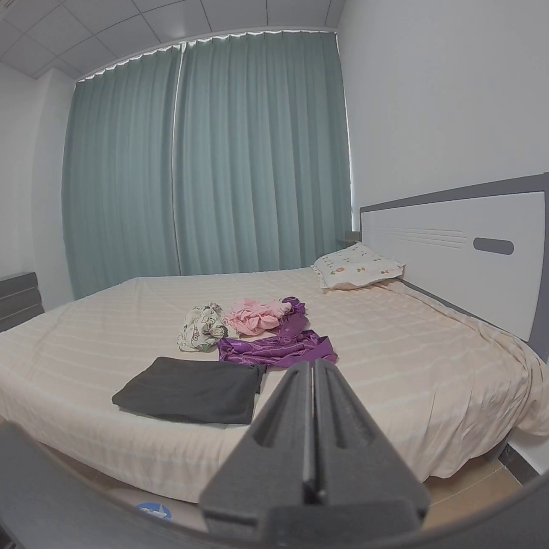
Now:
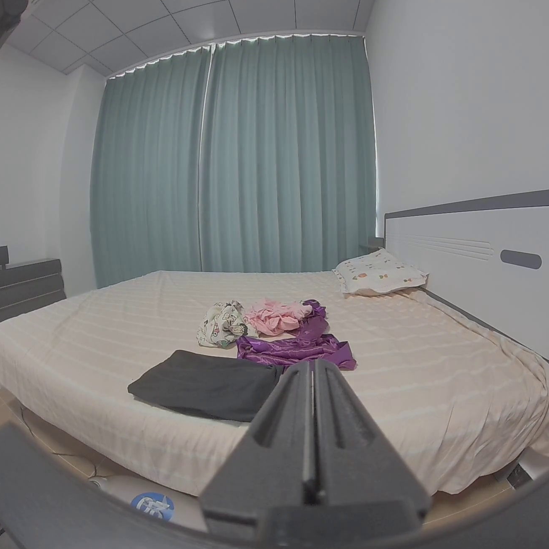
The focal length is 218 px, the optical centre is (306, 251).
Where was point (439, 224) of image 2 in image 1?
[413, 216]
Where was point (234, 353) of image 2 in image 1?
[216, 356]
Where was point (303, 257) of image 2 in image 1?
[281, 255]
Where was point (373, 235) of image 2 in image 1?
[349, 229]
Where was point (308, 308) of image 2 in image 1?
[288, 305]
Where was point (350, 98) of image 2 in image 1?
[323, 94]
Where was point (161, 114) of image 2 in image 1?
[131, 116]
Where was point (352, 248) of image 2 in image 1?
[329, 243]
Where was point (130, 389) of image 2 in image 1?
[114, 400]
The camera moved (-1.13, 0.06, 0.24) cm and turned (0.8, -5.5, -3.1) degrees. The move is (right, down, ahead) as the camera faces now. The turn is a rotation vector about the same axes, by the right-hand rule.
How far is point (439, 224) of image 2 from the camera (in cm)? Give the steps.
In image 1: (413, 216)
Lens distortion: too large to triangulate
Estimated depth ≈ 92.8 cm
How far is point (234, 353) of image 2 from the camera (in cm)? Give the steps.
In image 1: (216, 356)
Lens distortion: too large to triangulate
Estimated depth ≈ 57.8 cm
